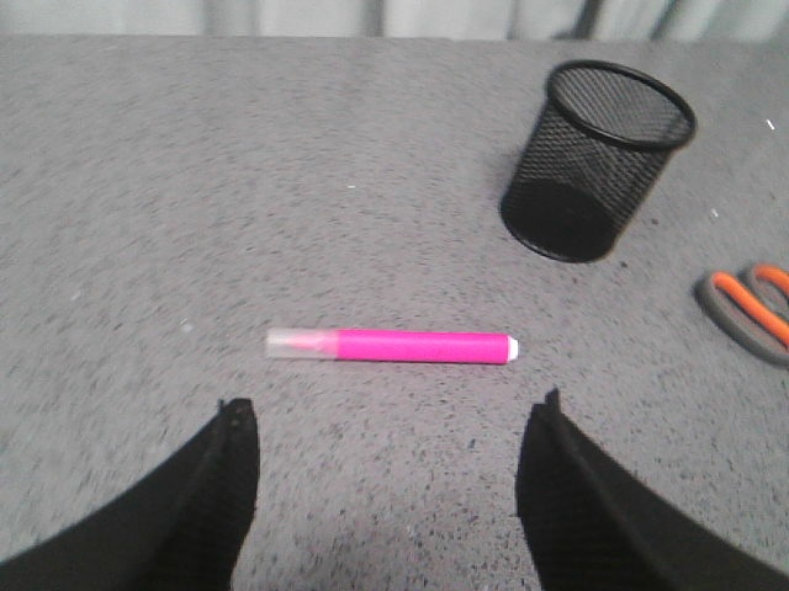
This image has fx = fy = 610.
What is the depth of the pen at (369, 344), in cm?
31.7
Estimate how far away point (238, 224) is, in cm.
36.7
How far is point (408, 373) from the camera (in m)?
0.317
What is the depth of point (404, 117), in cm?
47.7
